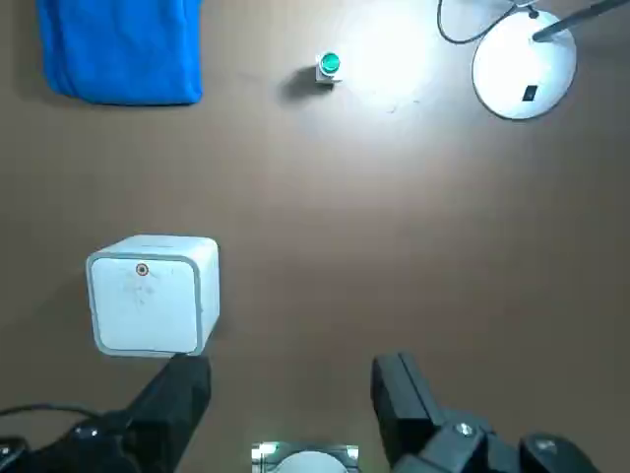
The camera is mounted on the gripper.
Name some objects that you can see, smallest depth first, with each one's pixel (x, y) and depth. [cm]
green push button: [330, 63], 46.0 cm
white box: [150, 295], 49.3 cm
blue folded cloth: [130, 52], 50.1 cm
white metal device: [516, 76], 52.2 cm

